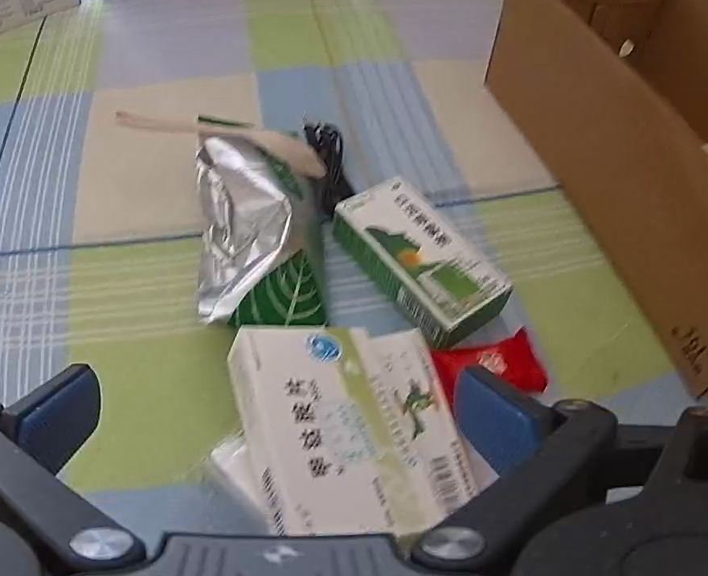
Q: Tell me how far into the scene the spot at pixel (x=30, y=172) sits, measured from the camera.
A: The distance between the lens and the spot at pixel (x=30, y=172) is 16 inches.
Q: Tell me how far into the scene the spot at pixel (x=303, y=309) sits, measured from the camera.
A: The distance between the lens and the spot at pixel (x=303, y=309) is 13 inches.
Q: Tell me how far into the scene the spot at pixel (x=298, y=263) sits, measured from the camera.
A: The distance between the lens and the spot at pixel (x=298, y=263) is 14 inches.
Q: Tell me how far into the scene the spot at pixel (x=700, y=254) sits, measured from the camera.
A: The distance between the lens and the spot at pixel (x=700, y=254) is 13 inches.
Q: Tell me how far into the scene the spot at pixel (x=565, y=134) sits, measured from the camera.
A: The distance between the lens and the spot at pixel (x=565, y=134) is 17 inches.
Q: Tell me how far into the scene the spot at pixel (x=62, y=500) sits, measured from the camera.
A: The distance between the lens and the spot at pixel (x=62, y=500) is 3 inches.
